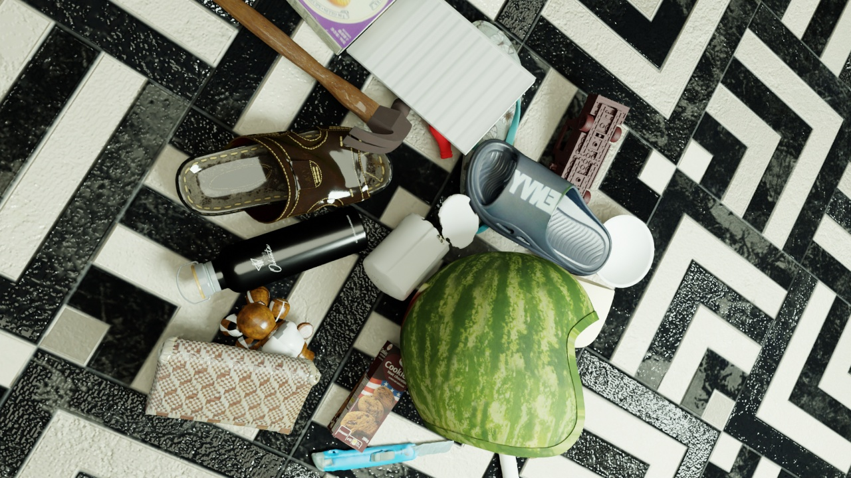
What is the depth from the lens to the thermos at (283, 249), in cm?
75.9
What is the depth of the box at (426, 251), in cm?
81.2
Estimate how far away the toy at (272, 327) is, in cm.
76.8
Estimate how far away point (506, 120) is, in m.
0.818
